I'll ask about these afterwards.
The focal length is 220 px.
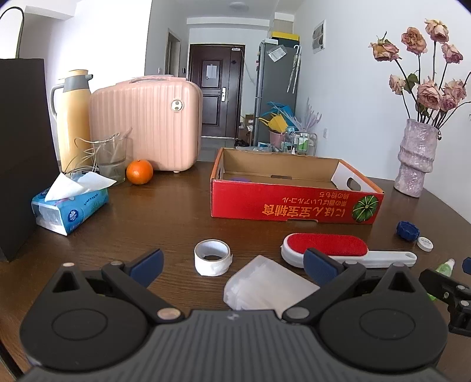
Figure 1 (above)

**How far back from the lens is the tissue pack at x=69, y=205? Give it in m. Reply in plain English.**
Somewhere near 0.283 m.

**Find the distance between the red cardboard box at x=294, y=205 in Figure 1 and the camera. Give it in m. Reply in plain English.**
It's 0.360 m away.

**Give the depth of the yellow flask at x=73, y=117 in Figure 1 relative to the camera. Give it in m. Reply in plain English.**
The yellow flask at x=73, y=117 in Figure 1 sits about 0.471 m away.

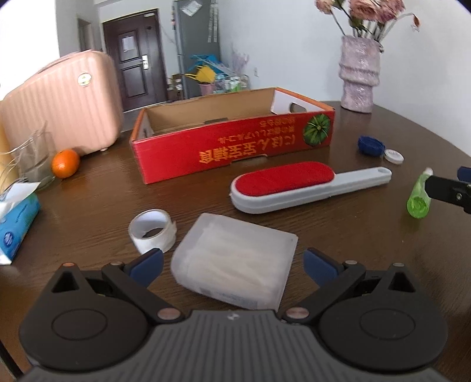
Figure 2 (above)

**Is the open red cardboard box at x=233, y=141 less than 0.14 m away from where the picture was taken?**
No.

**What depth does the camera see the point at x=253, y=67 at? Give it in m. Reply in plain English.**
Maybe 1.720 m.

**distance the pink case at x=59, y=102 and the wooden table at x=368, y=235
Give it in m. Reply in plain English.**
Around 0.571 m.

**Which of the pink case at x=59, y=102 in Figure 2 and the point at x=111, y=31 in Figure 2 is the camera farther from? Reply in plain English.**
The point at x=111, y=31 in Figure 2 is more distant.

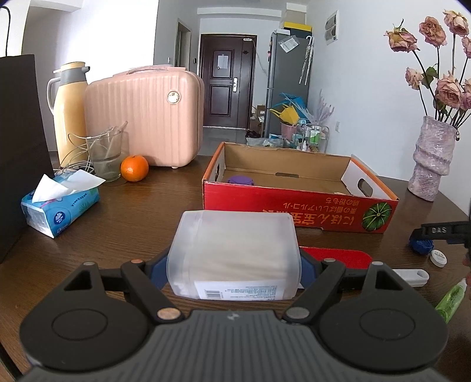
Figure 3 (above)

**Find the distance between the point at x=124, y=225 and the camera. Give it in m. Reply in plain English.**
Around 0.313 m.

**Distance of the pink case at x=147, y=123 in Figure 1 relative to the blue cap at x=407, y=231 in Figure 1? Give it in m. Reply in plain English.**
The distance is about 0.614 m.

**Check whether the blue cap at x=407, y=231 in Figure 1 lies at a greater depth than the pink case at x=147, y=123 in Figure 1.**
No.

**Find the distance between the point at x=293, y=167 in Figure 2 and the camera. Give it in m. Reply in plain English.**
I'd estimate 0.258 m.

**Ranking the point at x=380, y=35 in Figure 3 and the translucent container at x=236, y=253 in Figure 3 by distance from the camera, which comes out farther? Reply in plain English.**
The point at x=380, y=35 in Figure 3 sits farther back.

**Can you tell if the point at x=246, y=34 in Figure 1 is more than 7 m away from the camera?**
No.

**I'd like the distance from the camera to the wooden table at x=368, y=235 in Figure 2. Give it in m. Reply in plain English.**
It's 0.199 m away.

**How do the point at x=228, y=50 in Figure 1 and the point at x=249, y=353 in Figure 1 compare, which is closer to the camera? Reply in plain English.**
The point at x=249, y=353 in Figure 1 is in front.

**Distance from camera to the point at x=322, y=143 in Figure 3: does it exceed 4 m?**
No.

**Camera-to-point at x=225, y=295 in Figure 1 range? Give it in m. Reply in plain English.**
Somewhere near 0.199 m.

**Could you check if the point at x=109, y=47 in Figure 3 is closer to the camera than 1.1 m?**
No.

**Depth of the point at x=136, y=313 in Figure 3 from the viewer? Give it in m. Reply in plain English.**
About 0.056 m.

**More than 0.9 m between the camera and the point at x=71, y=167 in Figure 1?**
No.

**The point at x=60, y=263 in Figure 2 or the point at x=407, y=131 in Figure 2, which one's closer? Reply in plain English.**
The point at x=60, y=263 in Figure 2 sits closer.

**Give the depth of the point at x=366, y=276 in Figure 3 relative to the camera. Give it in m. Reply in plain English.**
That's 0.079 m.

